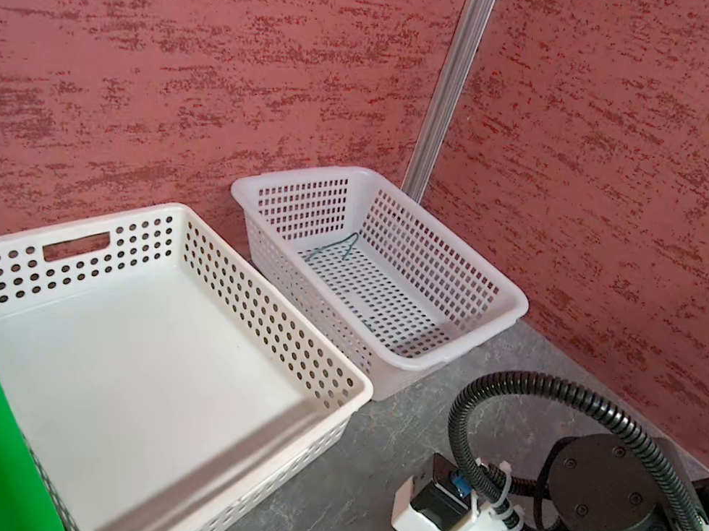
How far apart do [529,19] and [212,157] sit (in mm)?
521

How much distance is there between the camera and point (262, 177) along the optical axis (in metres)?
0.670

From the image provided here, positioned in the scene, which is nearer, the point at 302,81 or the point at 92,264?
the point at 92,264

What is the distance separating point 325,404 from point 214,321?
6.71 inches

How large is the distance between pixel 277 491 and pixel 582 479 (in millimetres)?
279

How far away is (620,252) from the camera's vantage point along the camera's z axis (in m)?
0.729

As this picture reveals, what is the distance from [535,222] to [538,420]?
33.2 centimetres

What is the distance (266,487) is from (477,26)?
2.368ft

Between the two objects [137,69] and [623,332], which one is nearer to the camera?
[137,69]

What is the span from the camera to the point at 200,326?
568 millimetres

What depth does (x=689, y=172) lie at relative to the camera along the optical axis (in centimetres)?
64.6

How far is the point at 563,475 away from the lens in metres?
0.275

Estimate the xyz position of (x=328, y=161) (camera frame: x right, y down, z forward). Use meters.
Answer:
(-0.040, -0.150, 0.770)

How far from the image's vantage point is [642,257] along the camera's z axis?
2.321ft

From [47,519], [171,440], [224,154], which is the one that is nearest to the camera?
[47,519]

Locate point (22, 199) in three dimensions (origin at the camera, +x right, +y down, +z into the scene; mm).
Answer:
(-324, -59, 490)

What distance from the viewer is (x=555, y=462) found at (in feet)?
0.930

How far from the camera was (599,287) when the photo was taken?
0.761 m

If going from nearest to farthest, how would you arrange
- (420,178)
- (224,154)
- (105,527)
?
(105,527), (224,154), (420,178)

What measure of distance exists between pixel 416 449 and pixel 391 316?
19.9cm

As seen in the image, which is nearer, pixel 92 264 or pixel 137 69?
pixel 137 69

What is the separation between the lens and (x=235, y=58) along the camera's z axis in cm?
56.0

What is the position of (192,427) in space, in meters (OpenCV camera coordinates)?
(-0.154, 0.146, 0.467)
